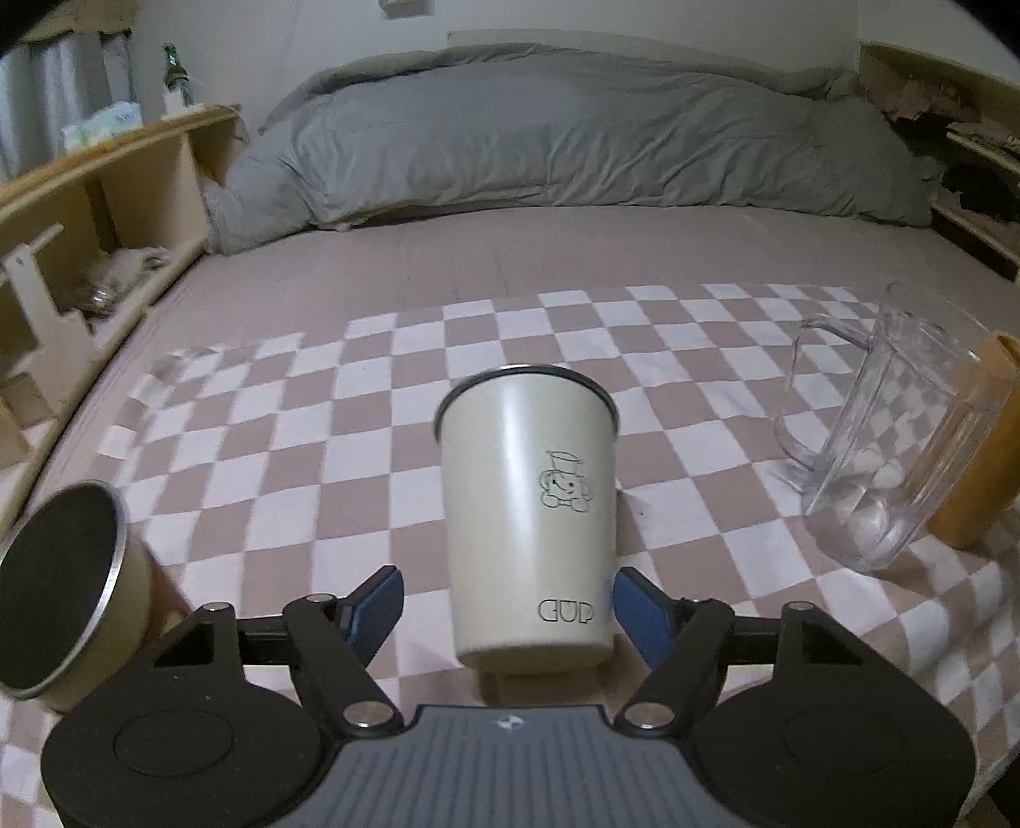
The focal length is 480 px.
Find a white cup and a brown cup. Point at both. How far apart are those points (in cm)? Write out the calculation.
White cup: at (526, 438), depth ≈ 15.4 cm
Brown cup: at (122, 596), depth ≈ 9.7 cm
Difference across the image ≈ 12.4 cm
Depth difference = 15.4 - 9.7 = 5.7 cm
Straight-line distance = √(difference across the image² + depth difference²) = √(12.4² + 5.7²) = 13.6 cm
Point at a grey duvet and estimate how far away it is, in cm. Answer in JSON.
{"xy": [465, 127], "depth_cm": 74.3}
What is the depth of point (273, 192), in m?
0.70
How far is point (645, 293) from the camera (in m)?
0.39
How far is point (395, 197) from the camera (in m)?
0.75
